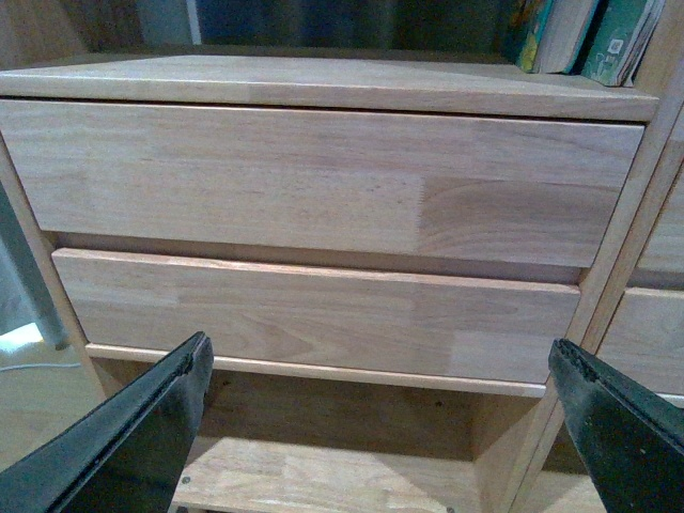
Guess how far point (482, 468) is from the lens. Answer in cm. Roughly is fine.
71 centimetres from the camera.
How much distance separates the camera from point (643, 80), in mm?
Roughly 337 millimetres.
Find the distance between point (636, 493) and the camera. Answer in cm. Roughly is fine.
Around 8 centimetres.
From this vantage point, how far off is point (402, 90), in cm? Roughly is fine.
Depth: 33 centimetres.
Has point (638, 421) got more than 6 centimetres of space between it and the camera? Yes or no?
yes
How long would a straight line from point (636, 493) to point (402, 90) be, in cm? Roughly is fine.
Roughly 31 centimetres.
